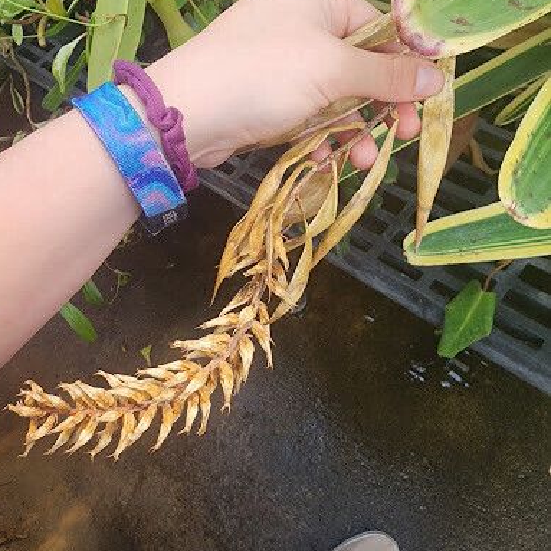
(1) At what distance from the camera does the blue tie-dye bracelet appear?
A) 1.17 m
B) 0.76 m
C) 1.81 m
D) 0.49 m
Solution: D
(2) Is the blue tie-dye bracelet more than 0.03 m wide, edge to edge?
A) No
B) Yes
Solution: A
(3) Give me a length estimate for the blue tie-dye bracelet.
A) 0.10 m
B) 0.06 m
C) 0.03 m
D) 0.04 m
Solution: B
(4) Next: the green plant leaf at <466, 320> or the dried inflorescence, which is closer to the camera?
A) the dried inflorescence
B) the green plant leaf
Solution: A
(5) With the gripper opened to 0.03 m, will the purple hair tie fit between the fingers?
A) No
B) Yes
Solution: B
